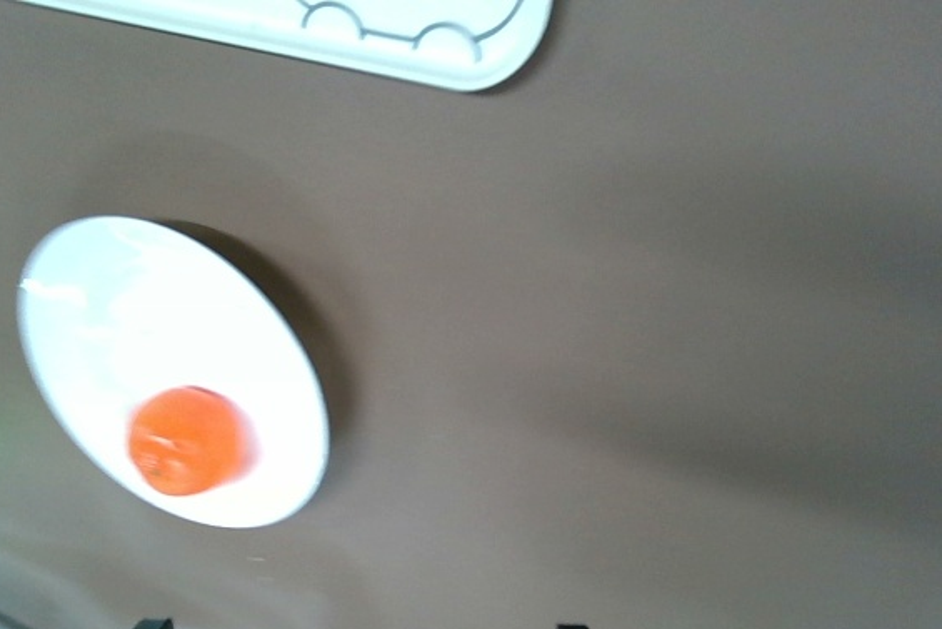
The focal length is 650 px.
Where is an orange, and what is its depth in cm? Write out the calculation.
Position in the image: (192, 437)
Opposite edges: (132, 458), (246, 420)
Size in pixels = √((246 - 132)² + (458 - 420)²) = 120 px
Physical size ≈ 7.4 cm
Distance from the camera = focal length · physical size / size in pixels = 650 · 7.4 / 120 = 40.1 cm
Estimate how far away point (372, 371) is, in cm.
38.2
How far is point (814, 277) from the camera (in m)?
0.277
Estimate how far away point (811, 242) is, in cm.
27.1
